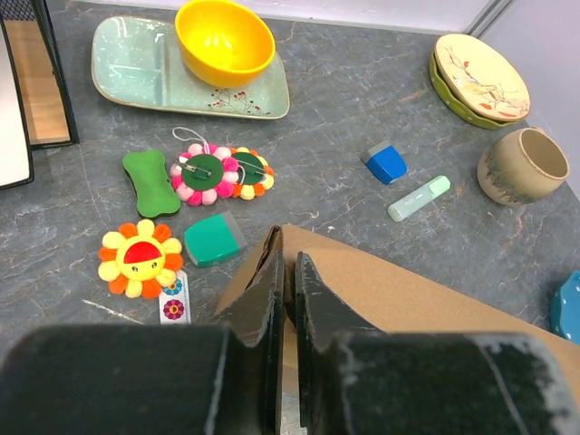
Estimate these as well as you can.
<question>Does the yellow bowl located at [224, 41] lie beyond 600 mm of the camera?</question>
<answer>Nope.</answer>
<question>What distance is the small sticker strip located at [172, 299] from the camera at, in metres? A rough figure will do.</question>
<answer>Roughly 0.32 m.</answer>
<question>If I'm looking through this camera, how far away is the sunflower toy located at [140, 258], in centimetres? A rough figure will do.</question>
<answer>Roughly 30 cm.</answer>
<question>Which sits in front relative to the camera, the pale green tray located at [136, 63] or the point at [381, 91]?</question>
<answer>The pale green tray located at [136, 63].</answer>
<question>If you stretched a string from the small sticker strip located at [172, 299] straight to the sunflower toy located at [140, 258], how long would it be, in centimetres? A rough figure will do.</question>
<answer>Roughly 5 cm.</answer>
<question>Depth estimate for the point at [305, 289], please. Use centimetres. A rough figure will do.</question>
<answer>Roughly 10 cm.</answer>
